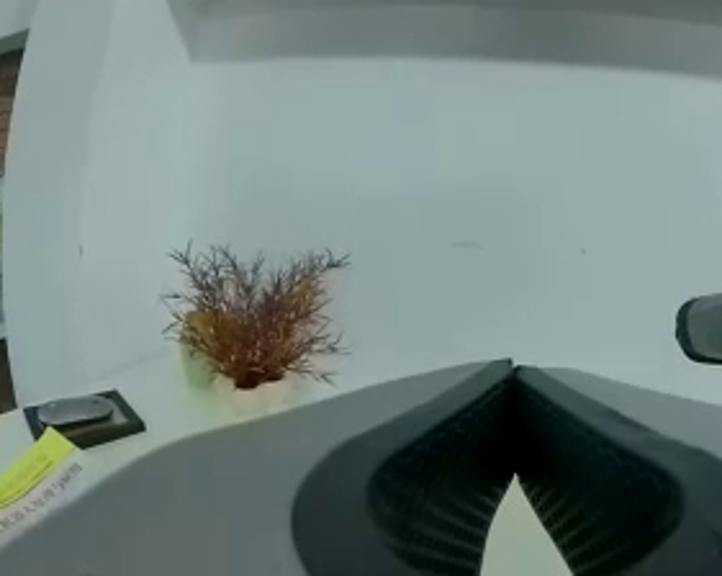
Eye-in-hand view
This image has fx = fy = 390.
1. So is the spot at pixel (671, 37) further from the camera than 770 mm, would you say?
no
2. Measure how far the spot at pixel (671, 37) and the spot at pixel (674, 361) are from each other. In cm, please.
Straight line: 51.5 cm.
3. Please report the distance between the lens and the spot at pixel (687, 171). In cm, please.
That's 40.1 cm.
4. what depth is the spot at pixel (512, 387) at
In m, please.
Close to 0.107 m.
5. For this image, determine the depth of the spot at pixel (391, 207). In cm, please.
It's about 59.5 cm away.
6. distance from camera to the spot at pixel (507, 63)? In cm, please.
Close to 47.3 cm.
